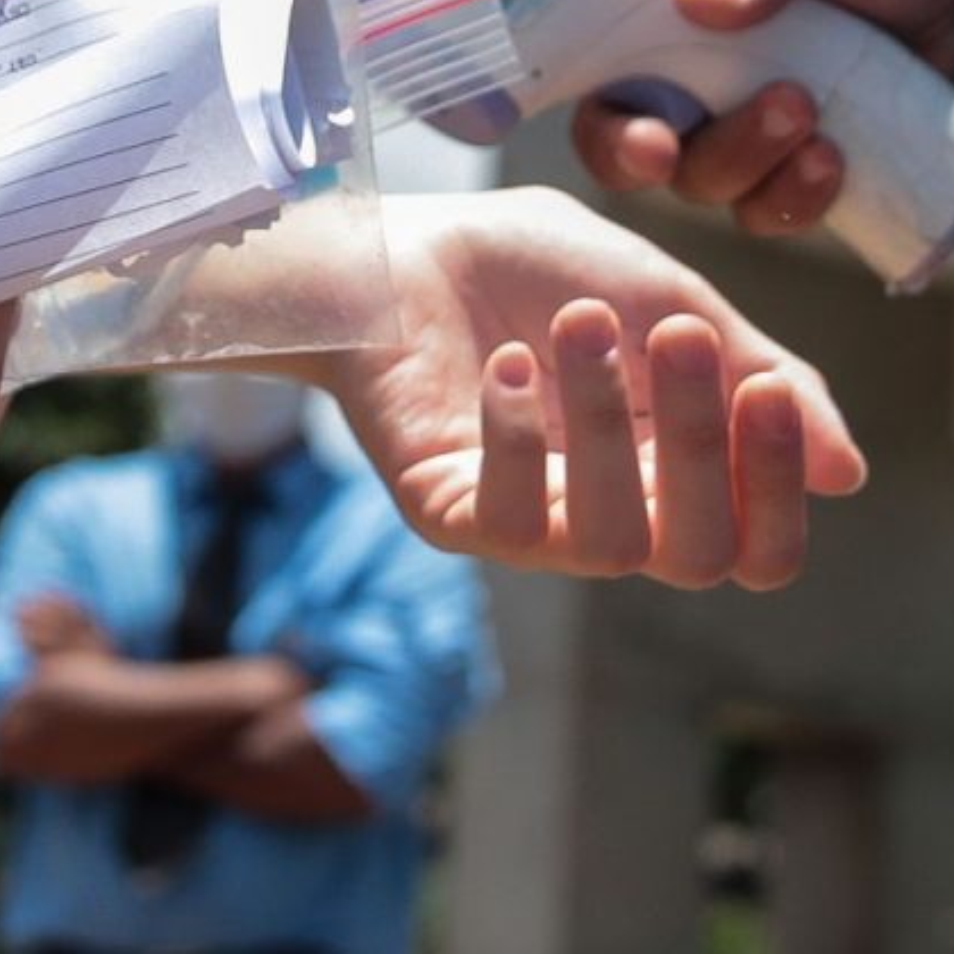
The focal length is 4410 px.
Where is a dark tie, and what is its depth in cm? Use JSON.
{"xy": [194, 639], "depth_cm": 429.6}
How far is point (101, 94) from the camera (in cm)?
231.0
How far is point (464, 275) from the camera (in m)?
2.57
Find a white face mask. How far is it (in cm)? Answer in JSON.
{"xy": [230, 414], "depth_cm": 438.5}
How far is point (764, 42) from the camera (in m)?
2.76
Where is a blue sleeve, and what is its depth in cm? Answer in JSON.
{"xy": [403, 668], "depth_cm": 420.9}
